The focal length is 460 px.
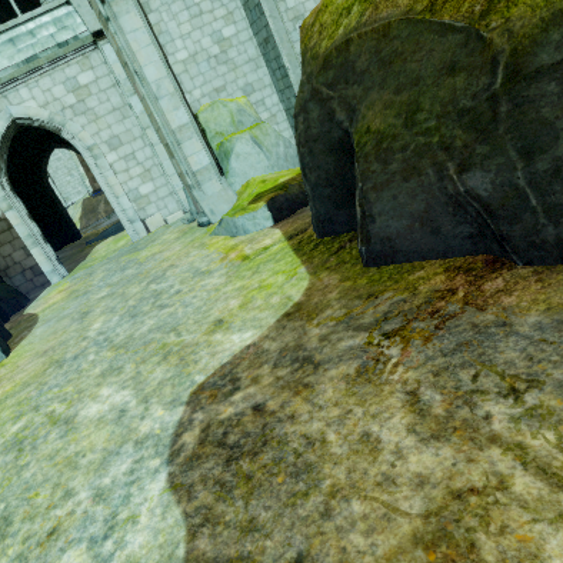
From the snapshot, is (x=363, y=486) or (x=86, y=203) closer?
(x=363, y=486)

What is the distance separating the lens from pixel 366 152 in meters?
5.06

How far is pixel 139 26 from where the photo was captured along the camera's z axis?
395 inches

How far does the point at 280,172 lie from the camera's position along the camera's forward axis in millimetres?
11247

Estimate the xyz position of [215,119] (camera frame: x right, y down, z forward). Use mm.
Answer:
(-1894, -4490, 12725)

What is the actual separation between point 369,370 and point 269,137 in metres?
9.79

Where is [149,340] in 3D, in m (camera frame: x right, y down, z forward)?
(-1.85, 0.83, 6.18)

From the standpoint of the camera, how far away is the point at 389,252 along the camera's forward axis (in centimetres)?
514

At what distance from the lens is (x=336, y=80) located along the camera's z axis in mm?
5750

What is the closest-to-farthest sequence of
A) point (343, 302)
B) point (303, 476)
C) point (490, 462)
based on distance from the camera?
1. point (490, 462)
2. point (303, 476)
3. point (343, 302)

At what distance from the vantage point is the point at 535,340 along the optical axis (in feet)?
10.6

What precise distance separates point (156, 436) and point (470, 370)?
8.70ft

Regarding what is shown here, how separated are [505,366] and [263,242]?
5.43 metres

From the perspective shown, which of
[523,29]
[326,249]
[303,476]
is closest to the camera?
[303,476]

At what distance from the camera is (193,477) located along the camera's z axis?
131 inches

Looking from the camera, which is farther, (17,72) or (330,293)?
(17,72)

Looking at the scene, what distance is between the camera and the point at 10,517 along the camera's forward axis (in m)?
3.79

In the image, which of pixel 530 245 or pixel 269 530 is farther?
pixel 530 245

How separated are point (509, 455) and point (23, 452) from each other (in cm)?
474

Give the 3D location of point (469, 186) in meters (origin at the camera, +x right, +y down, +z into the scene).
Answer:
(1.65, -0.84, 4.27)

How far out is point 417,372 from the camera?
11.2 ft

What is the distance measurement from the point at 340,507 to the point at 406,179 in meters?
3.29

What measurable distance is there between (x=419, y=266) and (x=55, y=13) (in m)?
14.1
